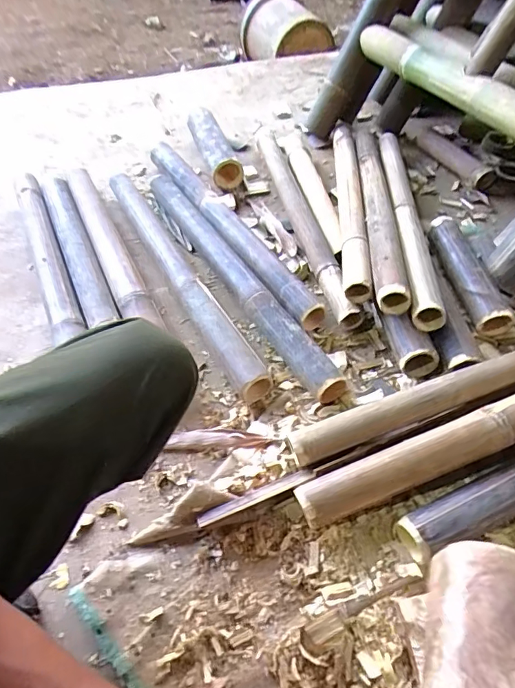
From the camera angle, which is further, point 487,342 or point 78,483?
point 487,342

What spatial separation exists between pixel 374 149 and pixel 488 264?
39.4 cm

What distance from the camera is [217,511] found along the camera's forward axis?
581mm

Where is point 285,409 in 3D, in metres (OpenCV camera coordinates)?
(0.041, 0.098, 0.686)

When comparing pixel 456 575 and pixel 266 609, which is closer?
pixel 456 575

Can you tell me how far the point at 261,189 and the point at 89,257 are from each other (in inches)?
16.32

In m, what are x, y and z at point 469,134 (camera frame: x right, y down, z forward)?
(0.512, -0.505, 1.111)

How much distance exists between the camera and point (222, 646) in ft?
1.68

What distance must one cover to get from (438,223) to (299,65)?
0.90m

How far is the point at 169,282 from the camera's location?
0.81 m

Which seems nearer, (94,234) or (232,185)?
(94,234)

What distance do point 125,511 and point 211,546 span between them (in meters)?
0.12

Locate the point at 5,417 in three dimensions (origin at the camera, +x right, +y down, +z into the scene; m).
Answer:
(-0.205, 0.060, 0.375)

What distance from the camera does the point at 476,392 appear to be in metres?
0.62

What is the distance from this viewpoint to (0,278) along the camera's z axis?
881 mm

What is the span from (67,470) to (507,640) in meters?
0.33

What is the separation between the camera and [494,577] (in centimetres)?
26.2

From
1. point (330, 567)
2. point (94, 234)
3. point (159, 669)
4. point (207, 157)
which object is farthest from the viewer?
point (207, 157)

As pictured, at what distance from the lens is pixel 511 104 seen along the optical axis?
0.78 metres

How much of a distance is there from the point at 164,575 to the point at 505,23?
1.01 meters

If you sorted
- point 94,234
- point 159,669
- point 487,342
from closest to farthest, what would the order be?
point 159,669, point 487,342, point 94,234

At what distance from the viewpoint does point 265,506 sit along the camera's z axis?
59.2cm

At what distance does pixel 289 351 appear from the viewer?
702 mm
